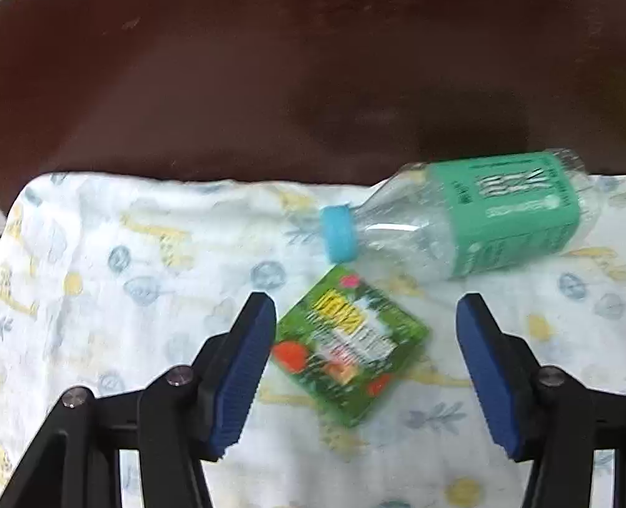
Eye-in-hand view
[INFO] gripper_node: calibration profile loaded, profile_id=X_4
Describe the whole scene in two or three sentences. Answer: A clear plastic bottle with a green label and a blue cap lies on its side on a white cloth printed with giraffes and leaves. A small green packet lies in front of it, between two black and blue gripper fingers. Behind the cloth is a dark brown surface.
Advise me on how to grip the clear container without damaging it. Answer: Hold it gently around the middle, since thin plastic can dent if squeezed hard.
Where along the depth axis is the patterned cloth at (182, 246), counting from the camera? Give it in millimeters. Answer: 231 mm.
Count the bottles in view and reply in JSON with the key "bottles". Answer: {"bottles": 1}
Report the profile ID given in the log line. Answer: X_4
